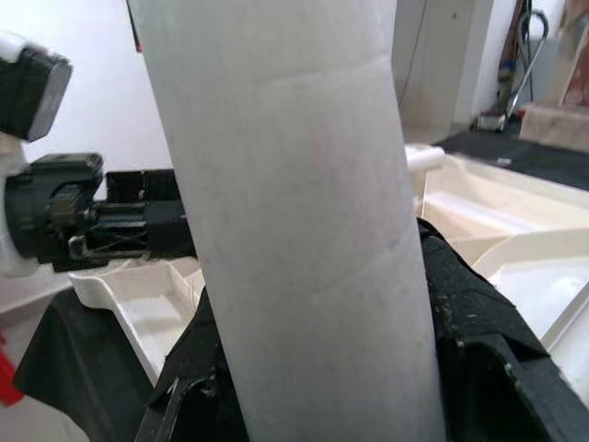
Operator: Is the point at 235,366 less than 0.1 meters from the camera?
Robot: yes
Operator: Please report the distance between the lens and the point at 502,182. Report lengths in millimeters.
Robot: 493
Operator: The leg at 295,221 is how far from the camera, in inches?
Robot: 2.1
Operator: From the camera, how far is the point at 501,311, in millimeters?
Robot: 60
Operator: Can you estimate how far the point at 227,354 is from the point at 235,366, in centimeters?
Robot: 0.2
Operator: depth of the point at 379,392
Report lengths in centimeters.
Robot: 5.4
